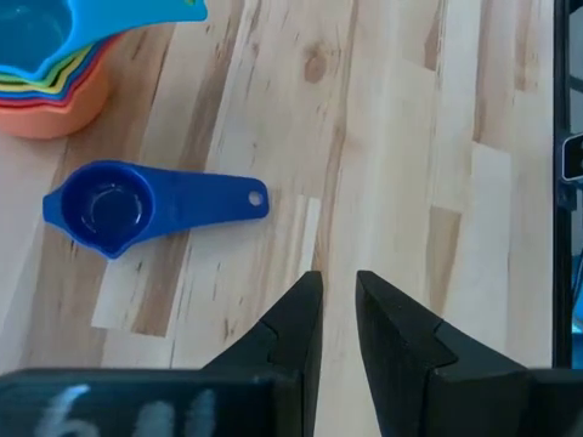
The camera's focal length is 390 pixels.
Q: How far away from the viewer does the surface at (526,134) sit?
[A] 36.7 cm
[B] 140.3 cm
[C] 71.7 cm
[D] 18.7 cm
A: [A] 36.7 cm
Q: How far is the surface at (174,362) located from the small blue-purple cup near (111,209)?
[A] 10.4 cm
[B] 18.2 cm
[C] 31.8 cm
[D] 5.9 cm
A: [A] 10.4 cm
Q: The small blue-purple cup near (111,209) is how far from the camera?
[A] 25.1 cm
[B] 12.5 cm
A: [A] 25.1 cm
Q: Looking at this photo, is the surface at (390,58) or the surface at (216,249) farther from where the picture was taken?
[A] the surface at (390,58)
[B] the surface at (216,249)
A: [A] the surface at (390,58)
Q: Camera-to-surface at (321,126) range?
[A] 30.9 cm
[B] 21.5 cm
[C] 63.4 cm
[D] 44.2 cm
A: [A] 30.9 cm
